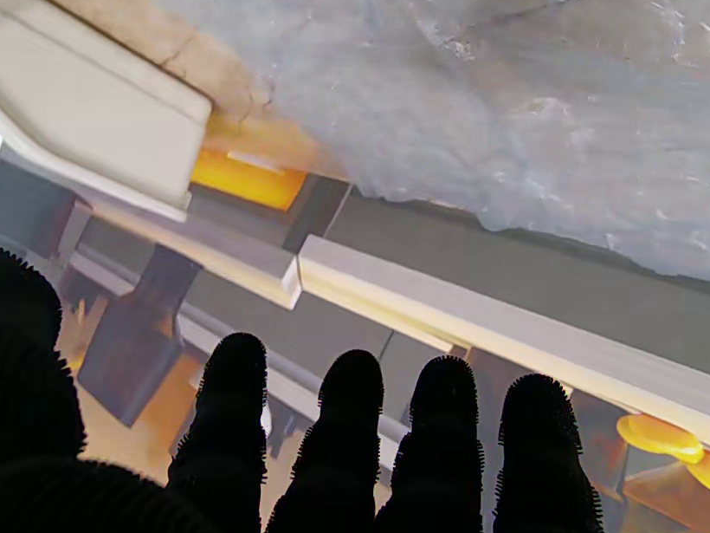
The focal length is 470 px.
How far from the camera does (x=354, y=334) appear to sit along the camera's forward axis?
0.544 meters

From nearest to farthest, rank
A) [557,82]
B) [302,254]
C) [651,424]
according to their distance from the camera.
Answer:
[557,82]
[651,424]
[302,254]

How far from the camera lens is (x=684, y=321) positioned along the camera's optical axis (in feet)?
1.376

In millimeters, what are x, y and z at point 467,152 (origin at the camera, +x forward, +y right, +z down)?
(380, 86, -88)

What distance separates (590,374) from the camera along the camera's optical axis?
43.2 cm

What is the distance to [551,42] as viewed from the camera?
0.726 feet

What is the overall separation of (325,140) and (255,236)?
218 mm

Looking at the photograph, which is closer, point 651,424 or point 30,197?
point 651,424

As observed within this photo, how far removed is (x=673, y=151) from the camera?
0.882 feet

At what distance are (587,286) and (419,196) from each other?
0.636 feet

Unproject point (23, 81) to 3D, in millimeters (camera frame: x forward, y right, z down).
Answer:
(384, -284, -159)

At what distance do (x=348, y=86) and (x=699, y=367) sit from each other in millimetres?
357

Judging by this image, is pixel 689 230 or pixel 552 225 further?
pixel 552 225

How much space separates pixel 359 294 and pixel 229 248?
0.739ft

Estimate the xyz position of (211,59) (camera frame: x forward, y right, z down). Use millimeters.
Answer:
(391, -121, -173)

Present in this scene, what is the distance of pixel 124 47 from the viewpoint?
17.14 inches

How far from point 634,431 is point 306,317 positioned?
1.135 feet

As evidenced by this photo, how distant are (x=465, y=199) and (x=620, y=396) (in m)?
0.224

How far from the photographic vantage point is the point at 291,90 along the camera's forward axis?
39.2 cm

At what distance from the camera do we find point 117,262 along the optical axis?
2.546 ft

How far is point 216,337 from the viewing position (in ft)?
2.071

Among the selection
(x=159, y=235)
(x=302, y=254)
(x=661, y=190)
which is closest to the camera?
(x=661, y=190)

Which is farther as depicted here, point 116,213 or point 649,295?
point 116,213
